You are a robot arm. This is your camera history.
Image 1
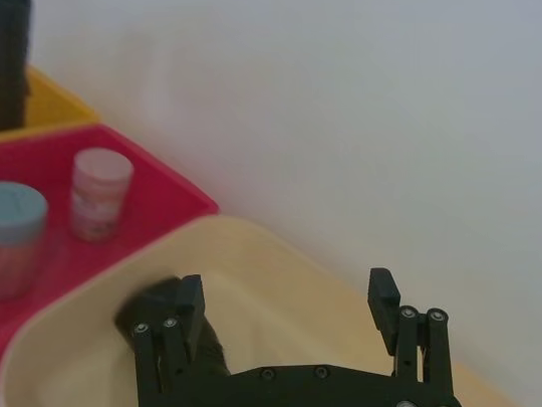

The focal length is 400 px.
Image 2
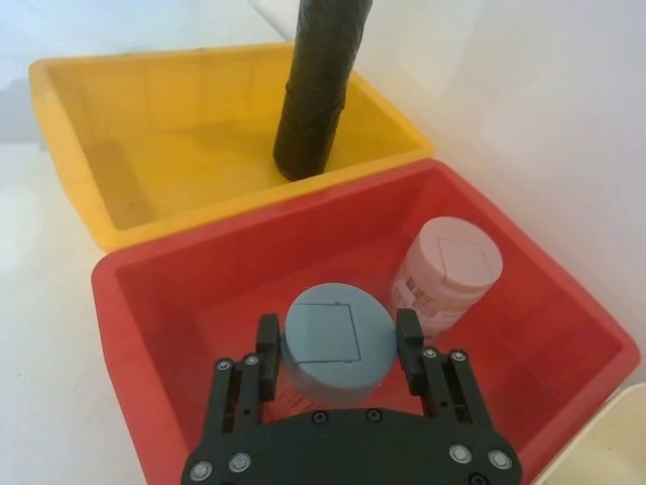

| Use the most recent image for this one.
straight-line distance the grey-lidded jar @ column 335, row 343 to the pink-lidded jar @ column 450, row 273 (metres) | 0.08 |
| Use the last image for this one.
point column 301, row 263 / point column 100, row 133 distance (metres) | 0.20 |
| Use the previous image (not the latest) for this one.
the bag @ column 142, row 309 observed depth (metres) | 0.31 |
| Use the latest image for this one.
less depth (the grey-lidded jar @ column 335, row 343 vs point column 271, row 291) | grey-lidded jar @ column 335, row 343 |
